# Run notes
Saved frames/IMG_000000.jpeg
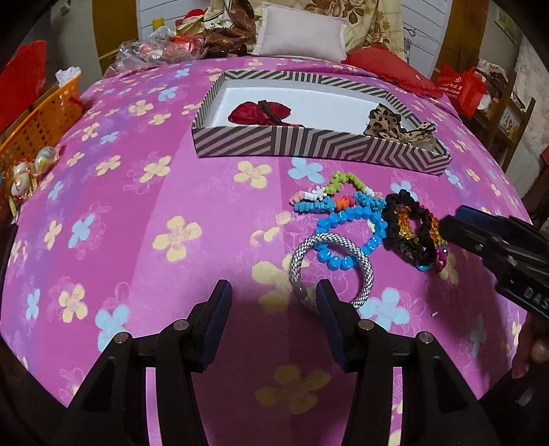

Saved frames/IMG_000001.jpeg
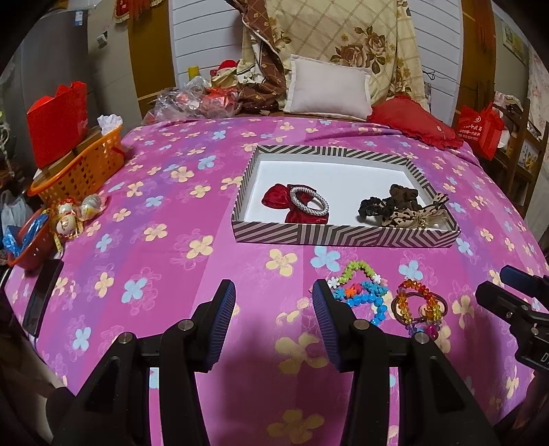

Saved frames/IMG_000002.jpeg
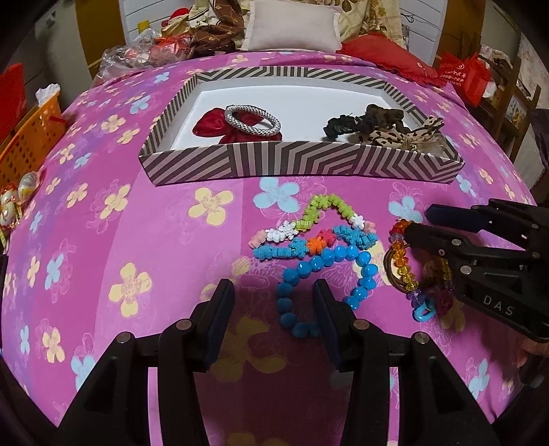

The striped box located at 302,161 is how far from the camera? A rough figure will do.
156mm.
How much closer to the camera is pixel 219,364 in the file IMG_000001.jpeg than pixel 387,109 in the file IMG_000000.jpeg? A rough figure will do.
33mm.
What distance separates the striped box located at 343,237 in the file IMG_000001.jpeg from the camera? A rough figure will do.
237mm.
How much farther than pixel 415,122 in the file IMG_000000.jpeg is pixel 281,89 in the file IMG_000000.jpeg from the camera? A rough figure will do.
56mm.
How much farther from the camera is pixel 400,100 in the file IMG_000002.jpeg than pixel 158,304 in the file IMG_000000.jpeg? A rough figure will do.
117mm.
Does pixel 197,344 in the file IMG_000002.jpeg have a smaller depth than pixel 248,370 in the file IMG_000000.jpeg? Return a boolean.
True
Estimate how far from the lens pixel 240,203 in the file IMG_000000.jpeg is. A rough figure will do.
171mm.
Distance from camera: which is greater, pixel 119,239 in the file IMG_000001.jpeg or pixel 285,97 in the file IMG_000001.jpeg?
Pixel 285,97 in the file IMG_000001.jpeg.
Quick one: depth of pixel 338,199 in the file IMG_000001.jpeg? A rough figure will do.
317mm.
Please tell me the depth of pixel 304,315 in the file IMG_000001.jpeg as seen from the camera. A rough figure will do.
192mm.
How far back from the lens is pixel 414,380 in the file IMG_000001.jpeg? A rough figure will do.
46mm.
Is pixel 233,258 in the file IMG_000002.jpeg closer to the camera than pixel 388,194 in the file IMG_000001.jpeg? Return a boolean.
True
